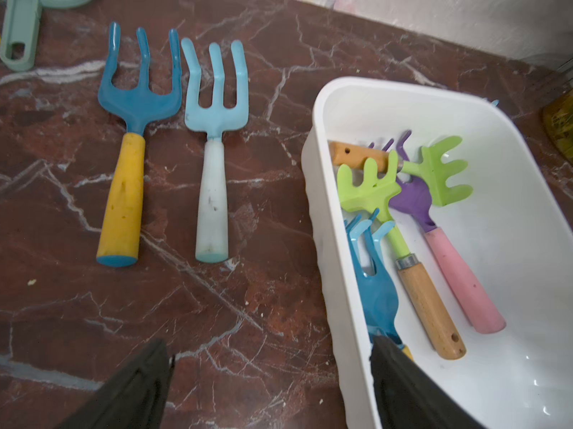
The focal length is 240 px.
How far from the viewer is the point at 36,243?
6.31 inches

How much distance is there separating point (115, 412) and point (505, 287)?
0.362 m

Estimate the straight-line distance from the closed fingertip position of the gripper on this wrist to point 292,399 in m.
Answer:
0.123

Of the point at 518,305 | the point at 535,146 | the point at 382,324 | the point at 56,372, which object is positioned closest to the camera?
the point at 56,372

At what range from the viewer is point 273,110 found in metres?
0.272

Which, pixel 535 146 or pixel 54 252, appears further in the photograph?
pixel 535 146

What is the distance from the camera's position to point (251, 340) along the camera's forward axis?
0.620ft

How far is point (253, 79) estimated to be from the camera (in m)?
0.277

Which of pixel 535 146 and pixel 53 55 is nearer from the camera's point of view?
pixel 53 55

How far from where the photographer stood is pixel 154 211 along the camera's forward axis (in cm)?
19.4

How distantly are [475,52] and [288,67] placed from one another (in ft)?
1.334

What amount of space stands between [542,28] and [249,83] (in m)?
0.628

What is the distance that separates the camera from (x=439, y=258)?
0.876ft

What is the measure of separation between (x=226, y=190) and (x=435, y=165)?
25.8 cm

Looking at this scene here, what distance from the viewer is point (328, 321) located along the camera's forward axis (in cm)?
19.9

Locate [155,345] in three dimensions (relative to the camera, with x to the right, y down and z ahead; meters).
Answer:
(-0.048, 0.045, 0.085)

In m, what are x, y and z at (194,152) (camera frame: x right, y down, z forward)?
(-0.089, -0.056, 0.224)

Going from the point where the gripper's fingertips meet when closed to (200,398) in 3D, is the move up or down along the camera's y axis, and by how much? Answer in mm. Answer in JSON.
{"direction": "down", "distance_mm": 71}

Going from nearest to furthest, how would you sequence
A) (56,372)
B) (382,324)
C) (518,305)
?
(56,372)
(382,324)
(518,305)

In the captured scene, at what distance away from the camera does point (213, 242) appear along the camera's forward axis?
180mm

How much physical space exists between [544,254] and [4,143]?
1.625ft

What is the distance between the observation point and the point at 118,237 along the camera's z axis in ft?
0.523

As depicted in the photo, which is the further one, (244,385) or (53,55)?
(53,55)

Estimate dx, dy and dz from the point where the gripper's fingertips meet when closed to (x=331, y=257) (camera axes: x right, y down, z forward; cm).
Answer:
(3.9, -2.0, 8.4)

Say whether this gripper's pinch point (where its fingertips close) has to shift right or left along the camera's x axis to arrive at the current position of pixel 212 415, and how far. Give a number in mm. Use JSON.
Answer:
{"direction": "left", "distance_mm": 45}

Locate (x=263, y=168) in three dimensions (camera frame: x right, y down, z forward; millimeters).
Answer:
(-24, -44, 244)

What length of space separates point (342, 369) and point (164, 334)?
131 millimetres
